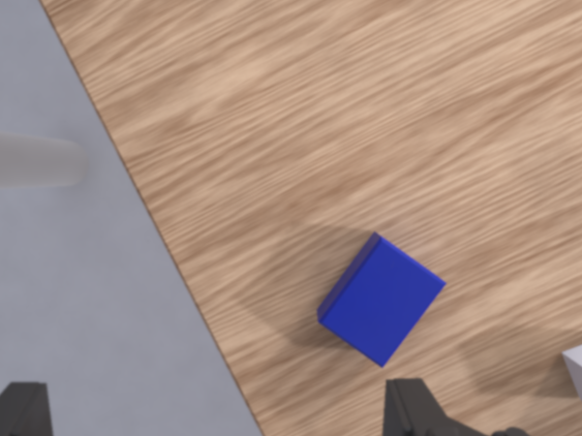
> Is it point x=261, y=275 or point x=219, y=434 that's farther from the camera? Tell me briefly.
Point x=219, y=434.
> am i right that point x=13, y=124 is further from camera than point x=526, y=392
Write 1 for yes and 0 for no.
1
> If I drew a straight line from point x=13, y=124 to point x=261, y=275, how long would it be (centimeters)? Answer in a sentence.
My estimate is 108.5 cm.
> What's the range from the camera to point x=406, y=354 (centimeters)? Tell me briefly.
Estimated at 30.6 cm.
> Camera distance of point x=366, y=373 (centimeters)? Answer in a sentence.
I'd say 30.7 cm.
> Where along the depth axis is point x=368, y=154, counting from the camera (centimeters)? Tell me briefly.
29.9 cm.
